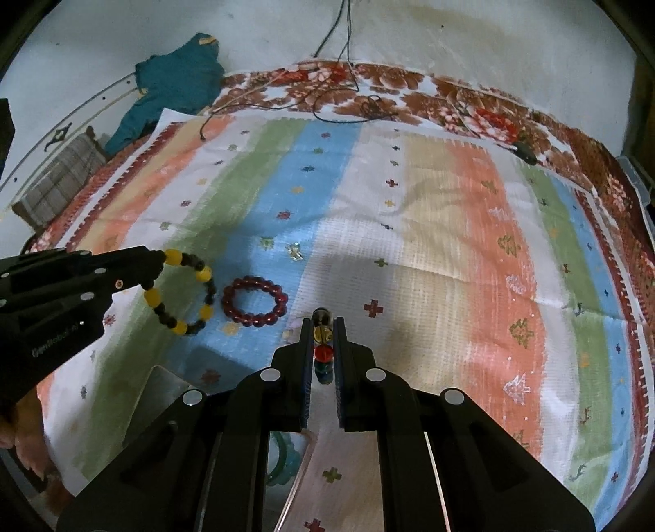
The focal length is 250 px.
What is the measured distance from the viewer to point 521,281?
267 millimetres

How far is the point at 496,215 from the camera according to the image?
0.336 metres

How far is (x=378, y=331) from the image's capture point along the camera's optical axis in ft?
0.804

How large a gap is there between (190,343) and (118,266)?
16.7 centimetres

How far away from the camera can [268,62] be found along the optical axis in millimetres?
700

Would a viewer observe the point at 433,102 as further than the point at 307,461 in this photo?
Yes

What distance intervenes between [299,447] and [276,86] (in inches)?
35.24

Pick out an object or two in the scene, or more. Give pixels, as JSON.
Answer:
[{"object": "green bangle", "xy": [283, 458]}, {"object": "multicoloured bead bracelet", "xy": [322, 352]}, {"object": "dark red bead bracelet", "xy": [254, 301]}]

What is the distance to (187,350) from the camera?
235mm

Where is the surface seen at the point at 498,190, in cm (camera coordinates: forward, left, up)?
(37.5, -31.9, 14.3)

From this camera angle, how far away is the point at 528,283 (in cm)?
26.5

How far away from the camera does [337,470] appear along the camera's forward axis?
0.167 meters

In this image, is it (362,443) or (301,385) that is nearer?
(301,385)

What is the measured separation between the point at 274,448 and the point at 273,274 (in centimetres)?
19.0

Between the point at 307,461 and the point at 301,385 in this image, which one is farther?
the point at 307,461

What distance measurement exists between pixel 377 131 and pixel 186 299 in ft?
1.609

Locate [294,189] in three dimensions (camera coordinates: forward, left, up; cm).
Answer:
(37.8, 5.1, 12.2)

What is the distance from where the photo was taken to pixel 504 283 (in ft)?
0.871
